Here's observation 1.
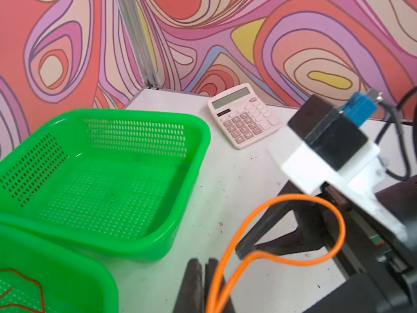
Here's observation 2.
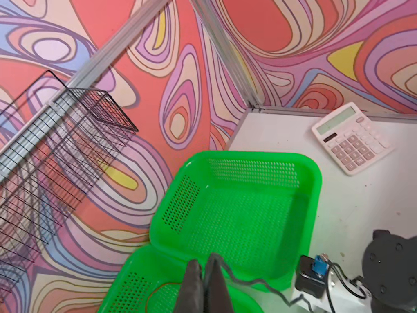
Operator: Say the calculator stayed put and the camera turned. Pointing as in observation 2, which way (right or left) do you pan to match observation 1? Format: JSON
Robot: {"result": "right"}
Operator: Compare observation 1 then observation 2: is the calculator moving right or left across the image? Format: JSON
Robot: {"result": "right"}
